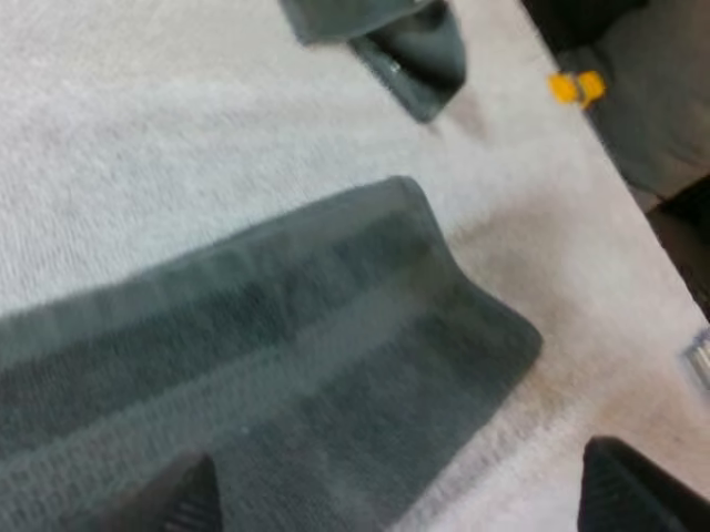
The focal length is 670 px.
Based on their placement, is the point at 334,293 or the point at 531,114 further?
the point at 531,114

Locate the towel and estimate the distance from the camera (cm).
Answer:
[279,331], 27.6 cm

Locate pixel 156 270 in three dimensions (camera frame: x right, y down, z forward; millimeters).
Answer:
(-80, -2, 252)

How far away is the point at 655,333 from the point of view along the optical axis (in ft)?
1.628

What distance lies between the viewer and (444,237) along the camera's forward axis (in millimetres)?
369

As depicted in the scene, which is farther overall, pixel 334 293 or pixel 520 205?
pixel 520 205

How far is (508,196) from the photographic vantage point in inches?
16.85

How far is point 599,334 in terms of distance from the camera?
0.441 m

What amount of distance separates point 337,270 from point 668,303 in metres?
0.335

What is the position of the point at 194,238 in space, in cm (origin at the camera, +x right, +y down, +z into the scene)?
(-7.0, -1.5, 26.8)

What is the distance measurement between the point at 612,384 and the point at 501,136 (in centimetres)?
17.4

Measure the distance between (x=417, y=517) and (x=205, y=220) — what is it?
0.152 meters

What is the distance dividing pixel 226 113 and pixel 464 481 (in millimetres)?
198

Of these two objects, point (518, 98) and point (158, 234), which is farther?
point (518, 98)

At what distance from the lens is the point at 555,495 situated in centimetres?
34.9

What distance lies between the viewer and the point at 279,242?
29.4 centimetres

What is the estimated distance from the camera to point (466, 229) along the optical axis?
385 mm

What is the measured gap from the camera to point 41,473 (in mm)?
203
